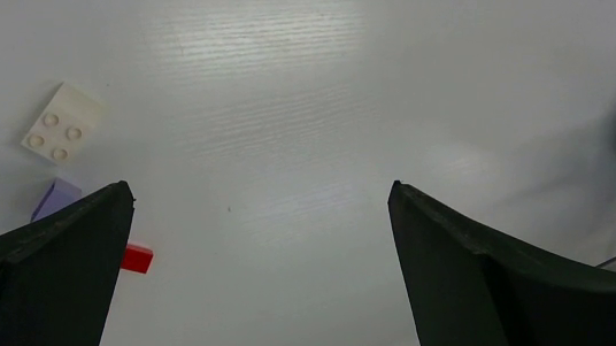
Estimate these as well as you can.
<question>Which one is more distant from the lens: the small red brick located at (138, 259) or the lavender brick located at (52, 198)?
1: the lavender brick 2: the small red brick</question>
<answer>2</answer>
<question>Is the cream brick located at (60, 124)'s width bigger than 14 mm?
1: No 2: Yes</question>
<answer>2</answer>
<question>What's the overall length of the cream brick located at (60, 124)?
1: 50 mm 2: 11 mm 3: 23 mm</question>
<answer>1</answer>
